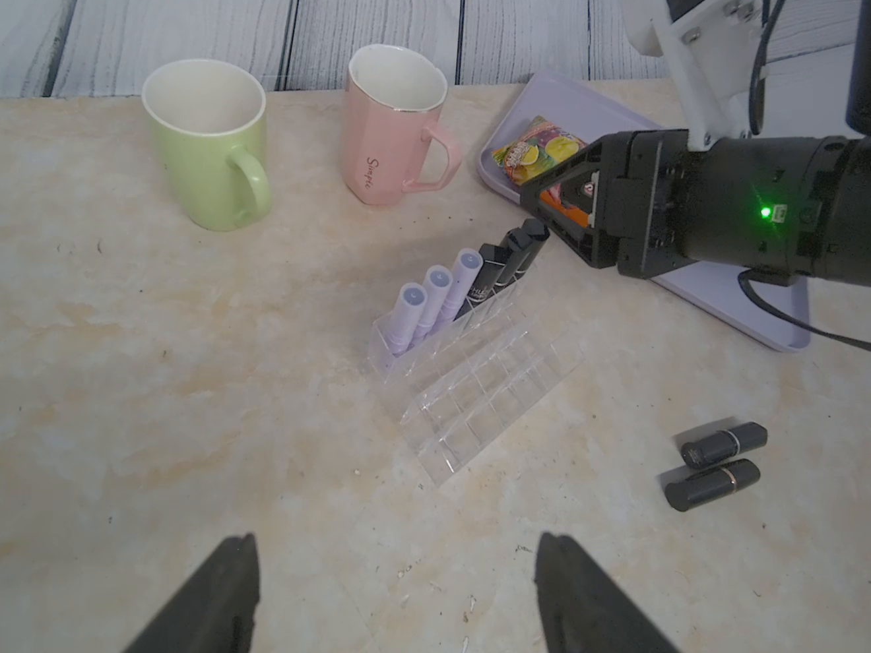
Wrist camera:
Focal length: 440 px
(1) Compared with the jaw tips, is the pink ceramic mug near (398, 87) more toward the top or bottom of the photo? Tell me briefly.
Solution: The pink ceramic mug near (398, 87) is closer to the top edge than the jaw tips.
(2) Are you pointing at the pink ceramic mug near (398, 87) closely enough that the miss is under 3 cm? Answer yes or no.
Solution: No
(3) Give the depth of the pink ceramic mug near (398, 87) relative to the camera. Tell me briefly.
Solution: Looks like 38.3 cm.
